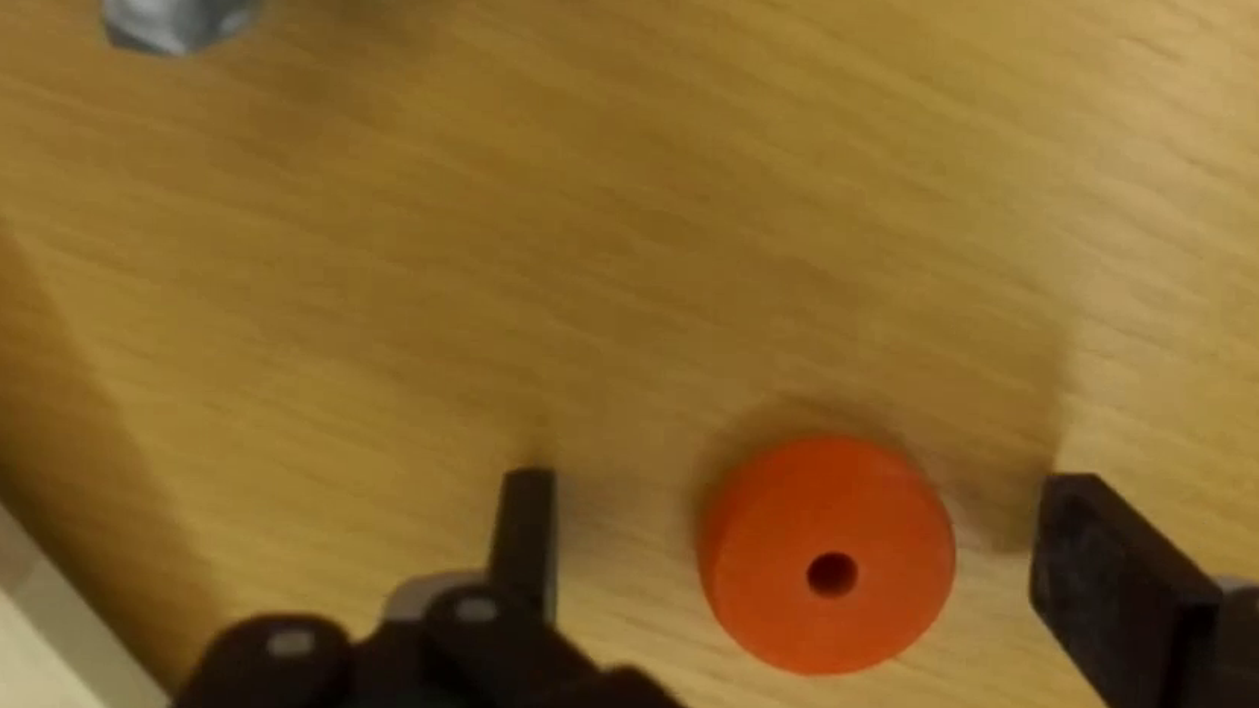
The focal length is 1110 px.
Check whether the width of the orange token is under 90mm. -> yes
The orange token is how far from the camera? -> approximately 163mm
